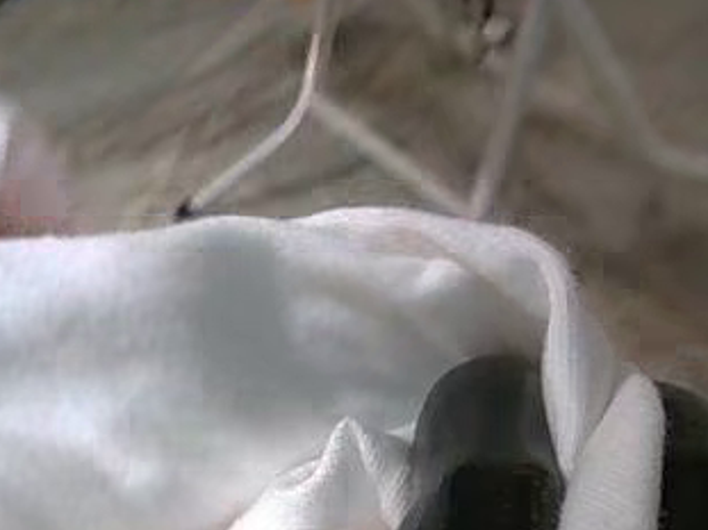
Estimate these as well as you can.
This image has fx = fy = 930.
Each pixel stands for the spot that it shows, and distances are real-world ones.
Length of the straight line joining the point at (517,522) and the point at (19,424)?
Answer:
Around 53 millimeters.
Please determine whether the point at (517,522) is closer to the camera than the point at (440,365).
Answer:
Yes
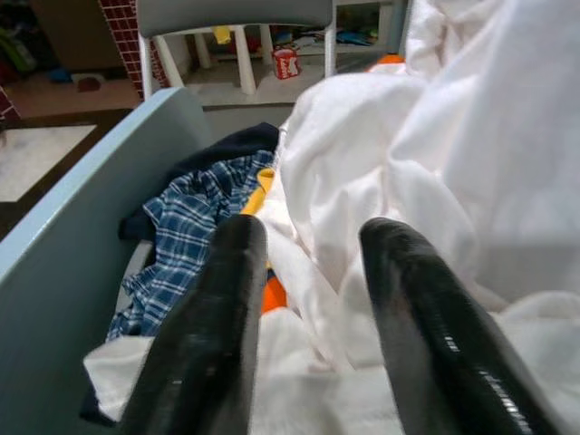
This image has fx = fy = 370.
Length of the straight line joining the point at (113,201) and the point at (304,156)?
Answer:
Around 213 millimeters.
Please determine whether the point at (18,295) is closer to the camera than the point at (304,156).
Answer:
No
